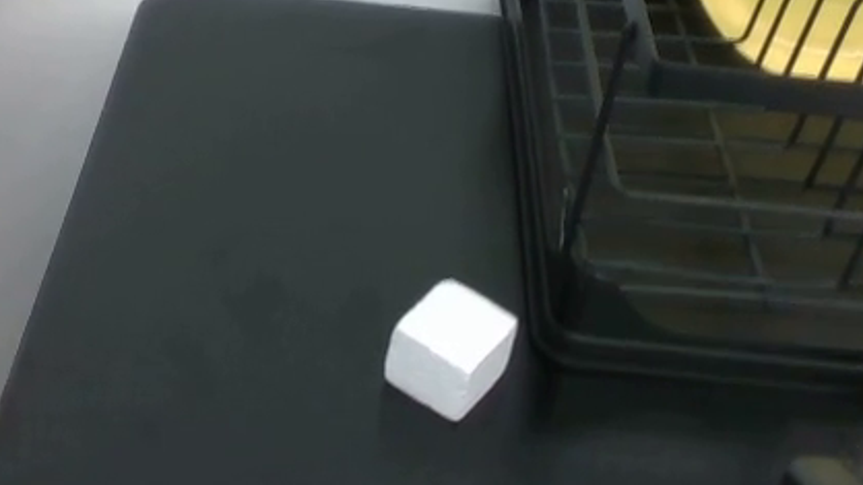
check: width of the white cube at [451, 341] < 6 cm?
Yes.
